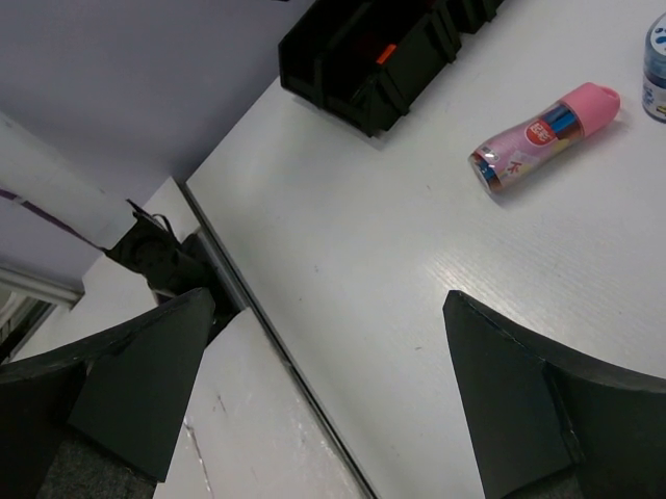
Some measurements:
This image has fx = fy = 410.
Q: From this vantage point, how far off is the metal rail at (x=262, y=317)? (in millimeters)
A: Maybe 502 millimeters.
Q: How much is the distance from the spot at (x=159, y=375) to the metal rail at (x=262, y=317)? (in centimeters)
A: Around 40 centimeters, point to point.
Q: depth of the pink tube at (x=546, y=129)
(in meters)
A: It's about 0.36 meters away.
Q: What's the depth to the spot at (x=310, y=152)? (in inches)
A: Estimated at 23 inches.
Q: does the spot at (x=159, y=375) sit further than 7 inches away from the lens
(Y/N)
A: N
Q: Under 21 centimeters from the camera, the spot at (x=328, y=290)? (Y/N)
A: N
